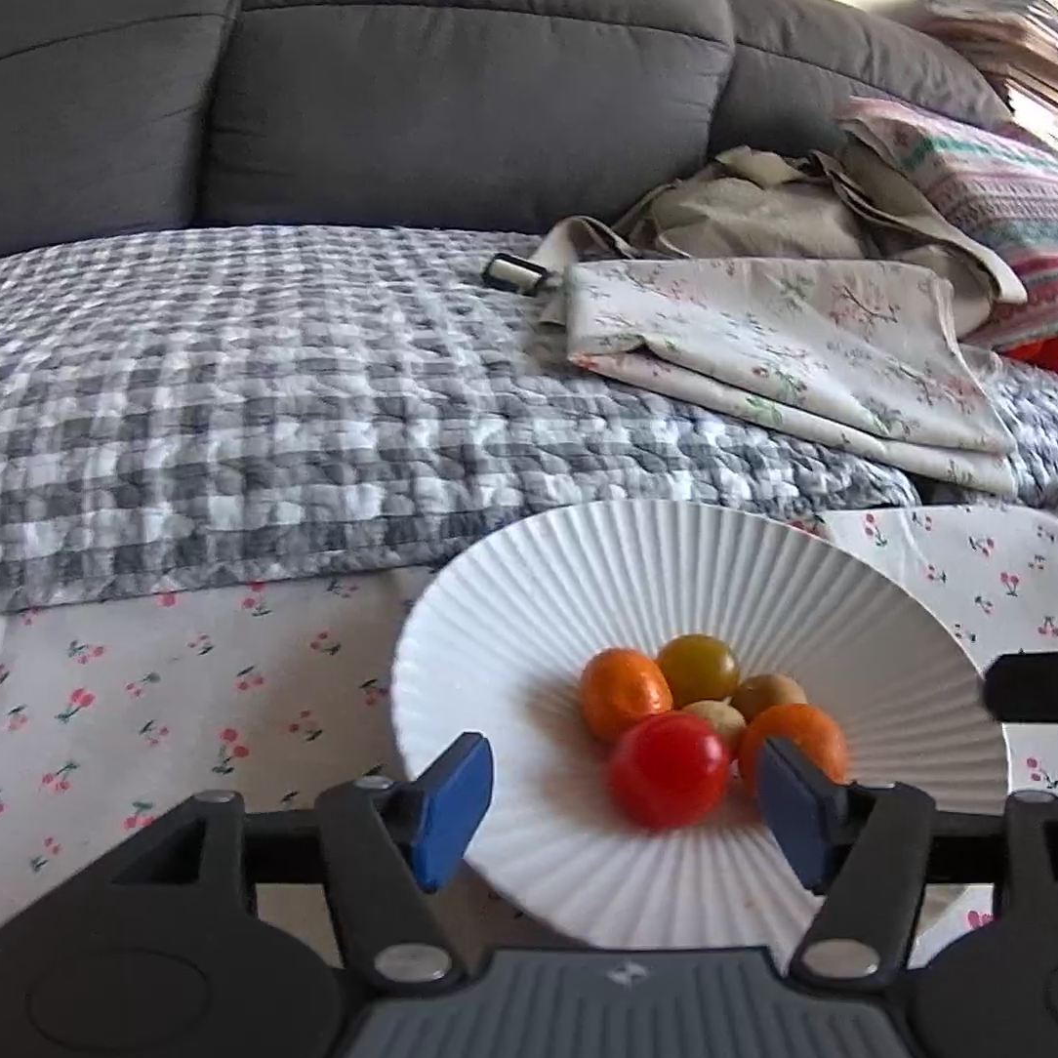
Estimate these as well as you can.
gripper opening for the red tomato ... 0.038 metres
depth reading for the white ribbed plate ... 0.277 metres
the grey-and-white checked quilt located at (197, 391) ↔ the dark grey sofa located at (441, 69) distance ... 0.545 metres
